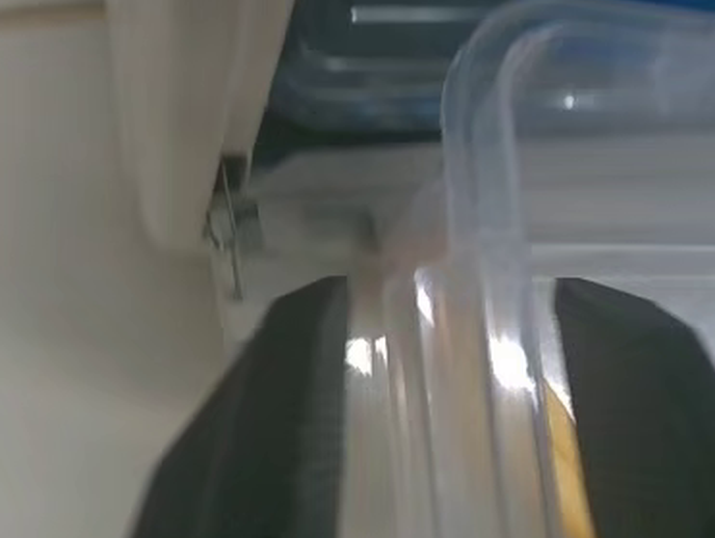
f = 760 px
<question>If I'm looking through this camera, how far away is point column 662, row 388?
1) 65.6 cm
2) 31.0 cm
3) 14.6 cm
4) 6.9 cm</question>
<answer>4</answer>
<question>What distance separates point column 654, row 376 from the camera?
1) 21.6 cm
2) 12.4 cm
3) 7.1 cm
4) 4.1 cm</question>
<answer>3</answer>
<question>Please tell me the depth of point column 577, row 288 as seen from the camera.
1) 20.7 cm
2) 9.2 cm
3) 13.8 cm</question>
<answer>2</answer>
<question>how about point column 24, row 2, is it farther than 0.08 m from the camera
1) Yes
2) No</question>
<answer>1</answer>
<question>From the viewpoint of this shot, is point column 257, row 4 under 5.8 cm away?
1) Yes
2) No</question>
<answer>2</answer>
